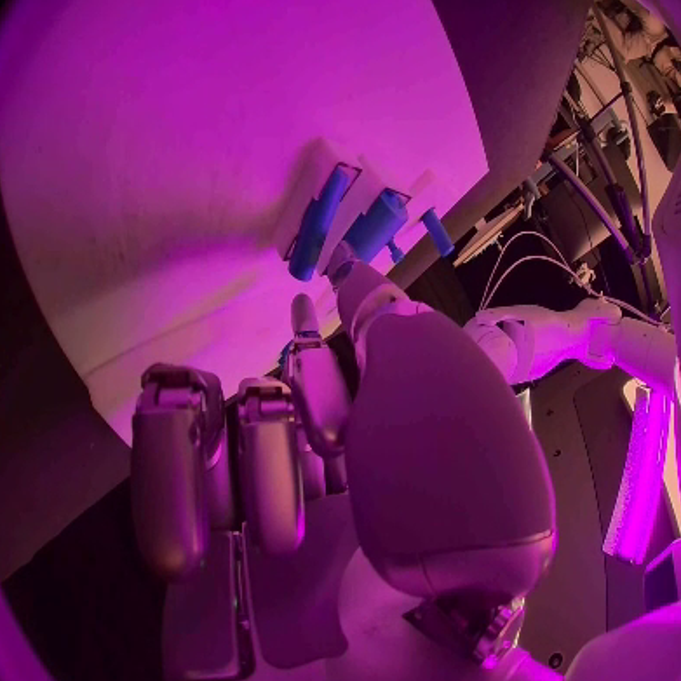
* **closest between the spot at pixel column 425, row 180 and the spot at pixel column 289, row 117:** spot at pixel column 289, row 117
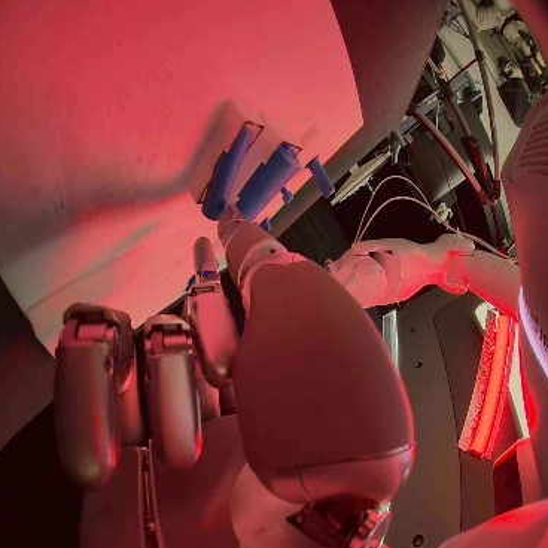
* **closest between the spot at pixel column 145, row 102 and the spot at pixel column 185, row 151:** spot at pixel column 145, row 102
